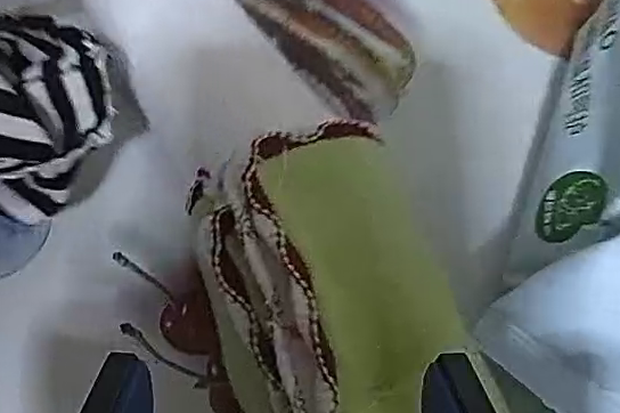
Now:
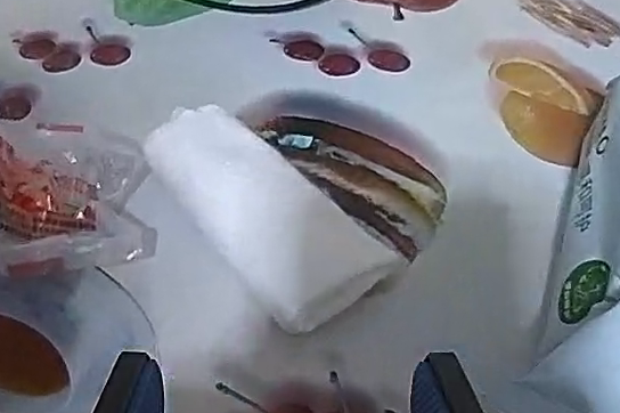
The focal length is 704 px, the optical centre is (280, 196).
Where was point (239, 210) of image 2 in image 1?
[167, 48]
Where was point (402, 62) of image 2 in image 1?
out of view
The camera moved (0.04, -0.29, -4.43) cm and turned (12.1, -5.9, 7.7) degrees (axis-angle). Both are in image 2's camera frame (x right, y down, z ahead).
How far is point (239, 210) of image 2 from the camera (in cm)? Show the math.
In image 1: (167, 48)
Lens distortion: small
Without the rotation = (167, 48) rotated by (-12.1, 5.9, -7.7) degrees = (234, 210)
Disparity in x = 234 - 239 = -5 px, too small to triangulate
Depth ~ 24.4 cm
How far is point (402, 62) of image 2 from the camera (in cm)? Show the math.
In image 1: out of view, so can't triangulate
Depth ~ 33.9 cm
